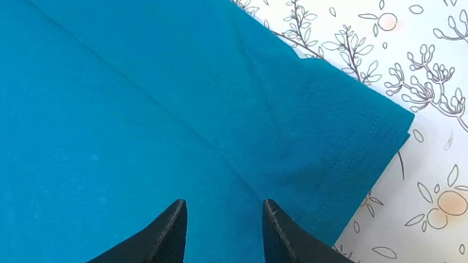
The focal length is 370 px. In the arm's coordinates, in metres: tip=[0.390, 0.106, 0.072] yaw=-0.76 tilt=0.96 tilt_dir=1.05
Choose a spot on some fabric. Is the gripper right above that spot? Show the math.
Fabric: pixel (87, 105)
Where the gripper would land: (258, 199)
Error right in the image: about -0.113 m
Error up in the image: about 0.059 m
Image right, in the arm's axes = (cos(yaw), sin(yaw)) = (cos(-0.76), sin(-0.76)) = (0.725, -0.689)
Image up, in the arm's axes = (-sin(yaw), cos(yaw)) = (0.689, 0.725)
Move = error right * image right + error up * image up = -0.113 * (0.725, -0.689) + 0.059 * (0.689, 0.725) = (-0.041, 0.121) m
Goal = tip + move = (0.390, 0.106) + (-0.041, 0.121) = (0.349, 0.227) m
Length of the move = sqrt((-0.041)^2 + 0.121^2) = 0.128 m
Lined up (within 0.02 m)? 0.128 >= 0.02, so no
